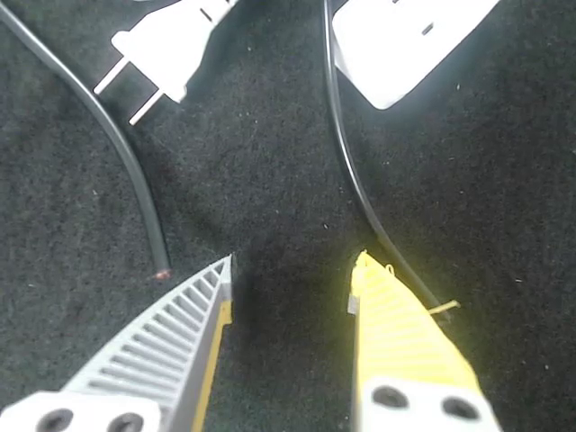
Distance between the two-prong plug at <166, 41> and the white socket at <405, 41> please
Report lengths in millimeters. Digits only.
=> 69
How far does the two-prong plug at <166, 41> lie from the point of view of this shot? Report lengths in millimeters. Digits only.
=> 112
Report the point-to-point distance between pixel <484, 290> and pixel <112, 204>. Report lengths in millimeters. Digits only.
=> 122
